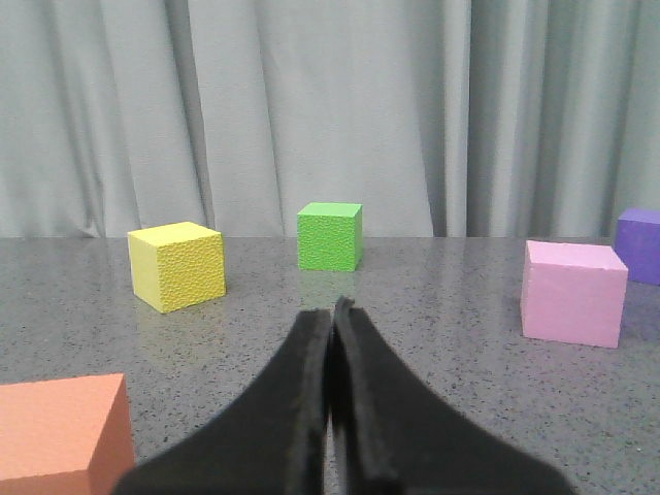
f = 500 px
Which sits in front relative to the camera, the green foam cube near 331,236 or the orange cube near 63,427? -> orange cube
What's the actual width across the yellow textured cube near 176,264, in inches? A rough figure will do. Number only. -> 3
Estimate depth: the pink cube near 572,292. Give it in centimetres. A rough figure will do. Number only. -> 36
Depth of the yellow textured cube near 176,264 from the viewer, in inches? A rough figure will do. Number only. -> 17
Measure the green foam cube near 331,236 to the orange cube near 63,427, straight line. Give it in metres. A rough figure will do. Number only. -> 0.36
